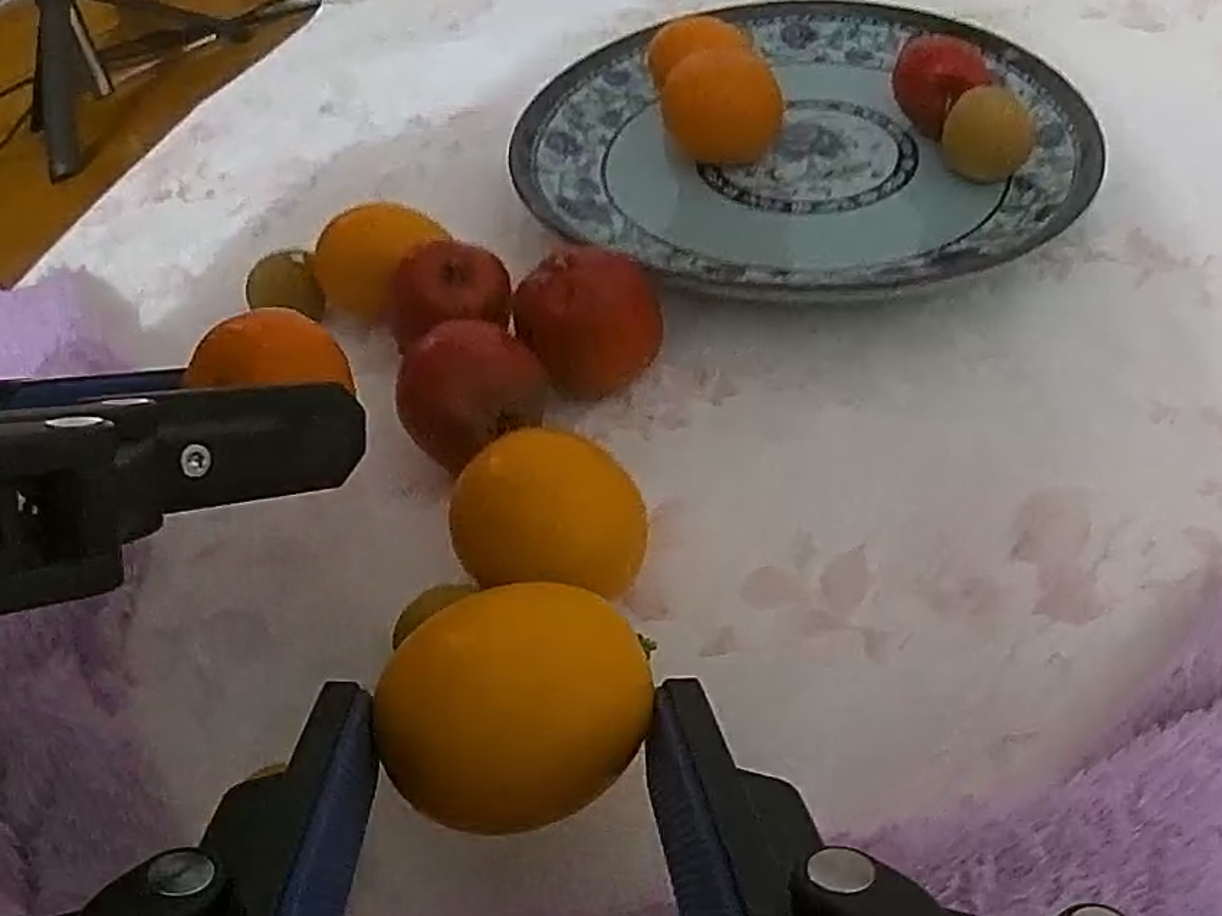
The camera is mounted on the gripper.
[request] Which is nearer to bumping into the bottom border of the picture: the orange near (542, 506) or the red apple near (590, 318)?
[reply] the orange
[request] If the screen darkens row by row starting at the bottom, which of the orange near (542, 506) or the red apple near (590, 318) goes dark first?
[reply] the orange
[request] If the blue-patterned plate near (854, 209) were knocked straight sideways toward the closer of the photo's left and right edges, which edge would it head for, right or left?
[reply] right
